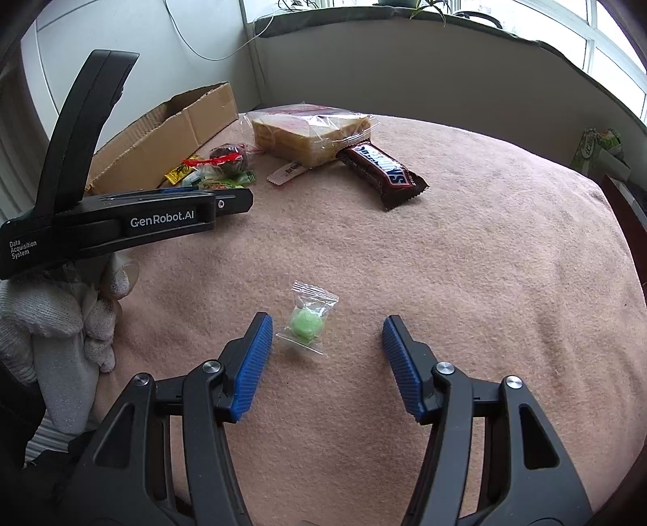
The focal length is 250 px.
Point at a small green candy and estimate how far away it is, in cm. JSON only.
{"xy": [306, 324], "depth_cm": 11.8}
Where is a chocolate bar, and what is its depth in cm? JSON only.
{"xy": [396, 183], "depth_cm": 17.7}
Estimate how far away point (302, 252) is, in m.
0.160
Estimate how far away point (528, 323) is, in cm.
11.0
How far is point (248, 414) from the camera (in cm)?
10.1
